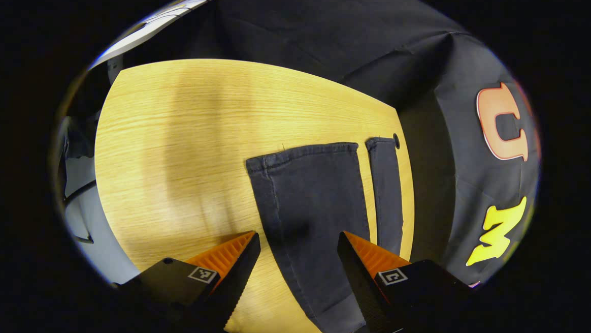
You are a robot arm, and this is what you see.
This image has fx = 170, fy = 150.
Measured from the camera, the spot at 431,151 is 42 centimetres away.
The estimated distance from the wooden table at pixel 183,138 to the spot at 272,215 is 11 centimetres.
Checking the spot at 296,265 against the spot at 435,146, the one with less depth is the spot at 296,265.
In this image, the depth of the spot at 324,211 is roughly 19 centimetres.
